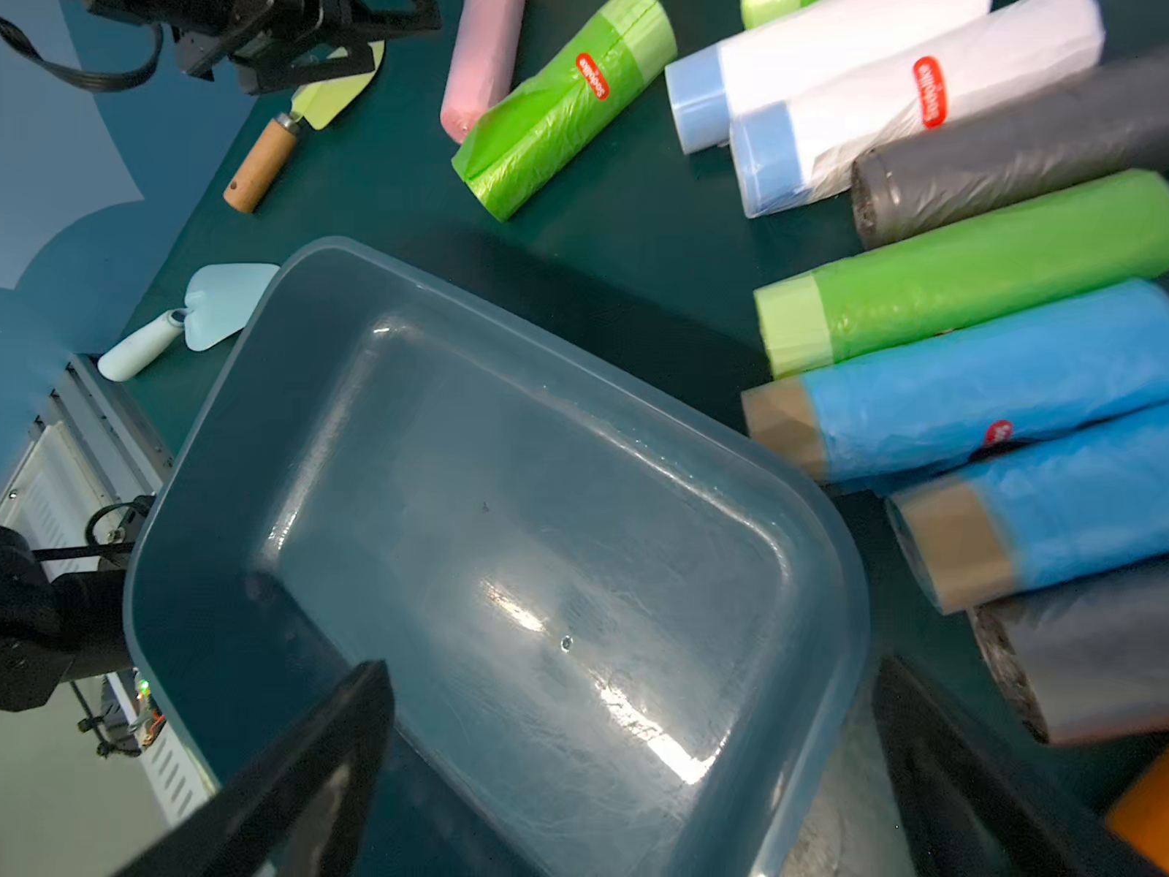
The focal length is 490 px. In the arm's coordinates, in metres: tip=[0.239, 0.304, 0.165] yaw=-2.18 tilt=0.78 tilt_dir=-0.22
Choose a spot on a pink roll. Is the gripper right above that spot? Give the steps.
Pink roll: pixel (488, 34)
Where the gripper would land: (735, 615)
Gap right in the image ≈ -0.138 m
Gap up in the image ≈ 0.336 m
Image right, in the arm's axes = (cos(yaw), sin(yaw)) = (cos(-2.18), sin(-2.18)) = (-0.572, -0.820)
Image up, in the arm's axes = (-sin(yaw), cos(yaw)) = (0.820, -0.572)
Move = gap right × image right + gap up × image up = -0.138 × (-0.572, -0.820) + 0.336 × (0.820, -0.572) = (0.354, -0.079) m
Target = tip + move = (0.239, 0.304) + (0.354, -0.079) = (0.593, 0.225) m
Distance to move = √(0.354² + (-0.079)²) = 0.363 m
Lined up (within 0.02 m)? 0.363 ≥ 0.02, so no
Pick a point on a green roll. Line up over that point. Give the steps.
Green roll: pixel (536, 129)
Where the gripper would land: (735, 615)
Gap right in the image ≈ -0.101 m
Gap up in the image ≈ 0.259 m
Image right, in the arm's axes = (cos(yaw), sin(yaw)) = (cos(-2.18), sin(-2.18)) = (-0.572, -0.820)
Image up, in the arm's axes = (-sin(yaw), cos(yaw)) = (0.820, -0.572)
Move = gap right × image right + gap up × image up = -0.101 × (-0.572, -0.820) + 0.259 × (0.820, -0.572) = (0.270, -0.065) m
Target = tip + move = (0.239, 0.304) + (0.270, -0.065) = (0.509, 0.239) m
Distance to move = √(0.270² + (-0.065)²) = 0.278 m
Already lined up (within 0.02 m)? 0.278 ≥ 0.02, so no
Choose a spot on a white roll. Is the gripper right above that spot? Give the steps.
White roll: pixel (799, 141)
Where the gripper would land: (735, 615)
Gap right in the image ≈ 0.044 m
Gap up in the image ≈ 0.203 m
Image right, in the arm's axes = (cos(yaw), sin(yaw)) = (cos(-2.18), sin(-2.18)) = (-0.572, -0.820)
Image up, in the arm's axes = (-sin(yaw), cos(yaw)) = (0.820, -0.572)
Move = gap right × image right + gap up × image up = 0.044 × (-0.572, -0.820) + 0.203 × (0.820, -0.572) = (0.141, -0.152) m
Target = tip + move = (0.239, 0.304) + (0.141, -0.152) = (0.380, 0.152) m
Distance to move = √(0.141² + (-0.152)²) = 0.207 m
Lined up (within 0.02 m)? 0.207 ≥ 0.02, so no
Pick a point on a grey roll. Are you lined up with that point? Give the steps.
Grey roll: pixel (1160, 111)
Where the gripper would land: (735, 615)
Gap right in the image ≈ 0.169 m
Gap up in the image ≈ 0.177 m
Image right, in the arm's axes = (cos(yaw), sin(yaw)) = (cos(-2.18), sin(-2.18)) = (-0.572, -0.820)
Image up, in the arm's axes = (-sin(yaw), cos(yaw)) = (0.820, -0.572)
Move = gap right × image right + gap up × image up = 0.169 × (-0.572, -0.820) + 0.177 × (0.820, -0.572) = (0.048, -0.240) m
Target = tip + move = (0.239, 0.304) + (0.048, -0.240) = (0.287, 0.064) m
Distance to move = √(0.048² + (-0.240)²) = 0.245 m
Lined up (within 0.02 m)? 0.245 ≥ 0.02, so no
